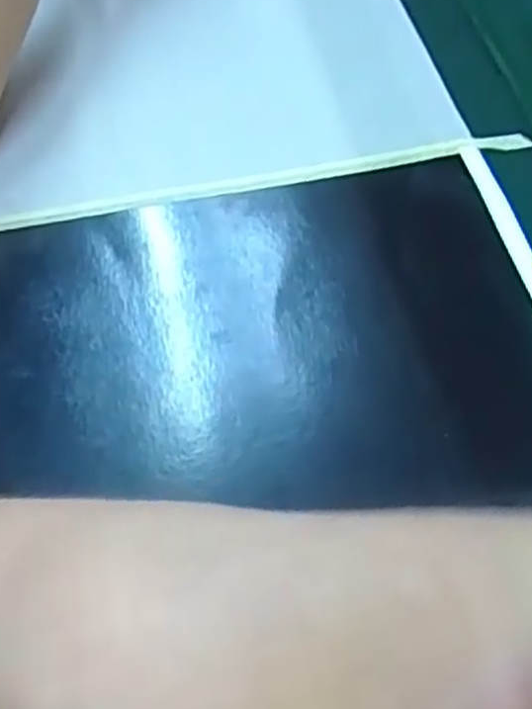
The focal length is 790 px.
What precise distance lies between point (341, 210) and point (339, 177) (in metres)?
0.02

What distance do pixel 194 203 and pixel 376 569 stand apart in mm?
317

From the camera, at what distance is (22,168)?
1.378ft

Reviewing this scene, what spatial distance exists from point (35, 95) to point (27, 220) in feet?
0.33

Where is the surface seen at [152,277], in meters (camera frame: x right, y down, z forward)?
(-0.052, -0.036, 0.365)

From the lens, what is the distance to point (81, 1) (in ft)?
1.60

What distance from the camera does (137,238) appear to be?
372mm

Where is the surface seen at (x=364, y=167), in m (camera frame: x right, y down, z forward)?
(0.050, -0.095, 0.394)

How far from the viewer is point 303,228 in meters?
0.37

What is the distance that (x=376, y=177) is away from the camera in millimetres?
392

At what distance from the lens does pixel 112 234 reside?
376 mm

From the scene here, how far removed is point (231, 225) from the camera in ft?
1.24

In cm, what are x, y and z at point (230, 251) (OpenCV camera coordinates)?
(-1.6, -4.8, 36.7)

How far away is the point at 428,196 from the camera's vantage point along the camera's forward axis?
0.39 meters

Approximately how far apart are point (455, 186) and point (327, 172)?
0.210 feet

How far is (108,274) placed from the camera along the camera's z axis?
1.189 feet
